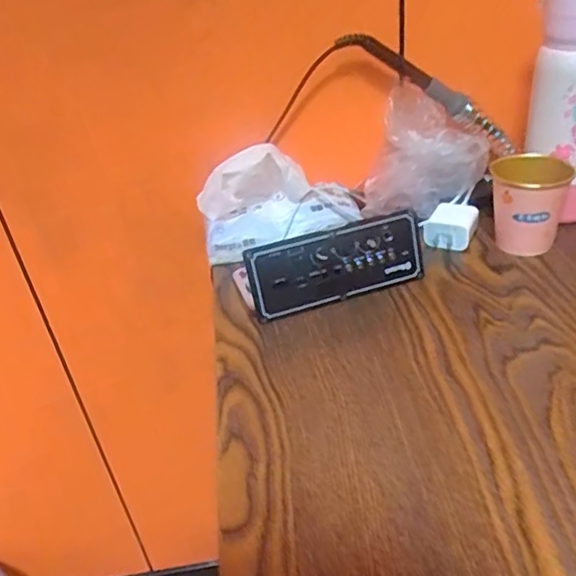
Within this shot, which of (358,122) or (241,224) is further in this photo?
(358,122)

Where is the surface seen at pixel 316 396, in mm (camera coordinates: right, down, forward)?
(20, 76, 415)

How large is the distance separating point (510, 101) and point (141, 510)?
86.2 cm

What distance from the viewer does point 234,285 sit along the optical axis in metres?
0.515

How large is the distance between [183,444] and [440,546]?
0.738 m

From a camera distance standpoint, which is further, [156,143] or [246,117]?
[246,117]

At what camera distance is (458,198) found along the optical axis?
0.572 metres

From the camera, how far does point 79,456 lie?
1003mm

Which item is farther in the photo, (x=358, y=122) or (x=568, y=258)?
(x=358, y=122)

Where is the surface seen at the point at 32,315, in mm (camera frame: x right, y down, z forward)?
(-366, 39, 843)

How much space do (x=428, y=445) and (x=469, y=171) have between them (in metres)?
0.295

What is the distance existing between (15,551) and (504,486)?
37.79 inches

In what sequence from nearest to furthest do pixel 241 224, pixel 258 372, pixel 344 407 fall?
pixel 344 407
pixel 258 372
pixel 241 224

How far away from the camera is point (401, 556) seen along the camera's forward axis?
1.033ft

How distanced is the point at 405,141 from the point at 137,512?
0.797m

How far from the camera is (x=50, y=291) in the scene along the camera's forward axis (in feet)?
2.575

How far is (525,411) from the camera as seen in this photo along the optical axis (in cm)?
37.9

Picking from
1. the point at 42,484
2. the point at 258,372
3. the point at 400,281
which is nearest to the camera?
the point at 258,372

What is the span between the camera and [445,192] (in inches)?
22.27

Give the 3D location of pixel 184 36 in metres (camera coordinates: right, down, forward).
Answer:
(-0.079, -0.194, 0.453)

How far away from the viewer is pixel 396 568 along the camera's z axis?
31.1 centimetres

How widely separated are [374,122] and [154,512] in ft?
2.501

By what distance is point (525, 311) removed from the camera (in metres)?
0.457
